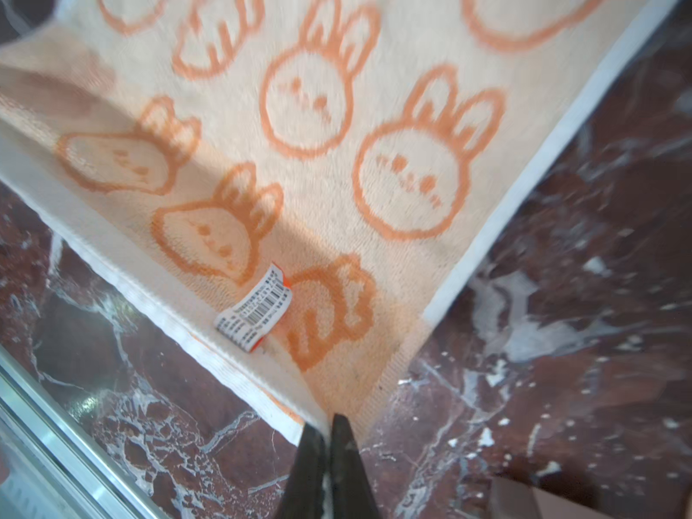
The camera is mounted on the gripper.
**Question:** Work out which of the surface at (69,298) and the surface at (317,219) is closer to the camera.
**Answer:** The surface at (317,219).

**Question:** Can you tell how far the surface at (495,410) is from the camera, in cm?
**Answer:** 14.3cm.

**Question:** Is the surface at (581,500) further away from the camera than the surface at (571,86)? Yes or no?
**Answer:** Yes.

**Question:** More than 8cm between the camera and the surface at (64,97)? Yes or no?
**Answer:** Yes.

